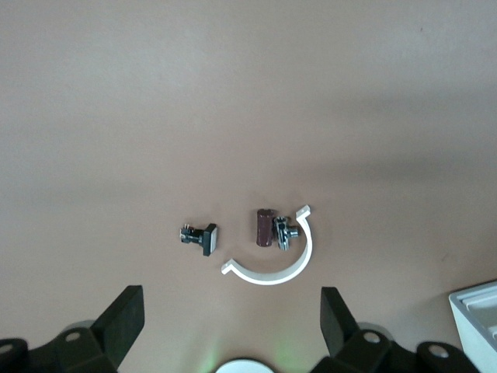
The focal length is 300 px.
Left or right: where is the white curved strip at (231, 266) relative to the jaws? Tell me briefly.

Confirmed: left.

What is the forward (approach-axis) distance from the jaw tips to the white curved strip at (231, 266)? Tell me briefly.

Estimated 382 mm.

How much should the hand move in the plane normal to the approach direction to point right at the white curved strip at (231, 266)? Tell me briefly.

It's 26 mm to the left and 112 mm down.

